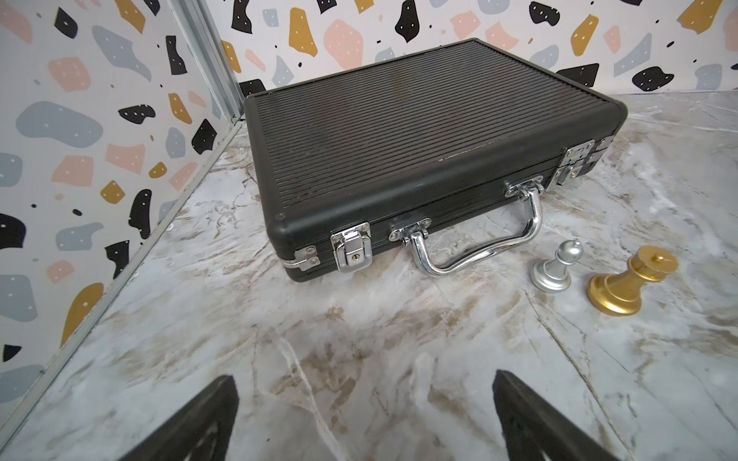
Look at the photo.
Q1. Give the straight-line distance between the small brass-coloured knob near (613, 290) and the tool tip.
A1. I'd put it at 178 mm.

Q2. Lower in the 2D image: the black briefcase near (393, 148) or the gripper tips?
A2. In the 2D image, the gripper tips appear lower than the black briefcase near (393, 148).

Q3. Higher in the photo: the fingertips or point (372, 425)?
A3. The fingertips are higher in the photo.

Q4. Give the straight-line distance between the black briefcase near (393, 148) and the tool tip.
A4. I'd put it at 157 mm.

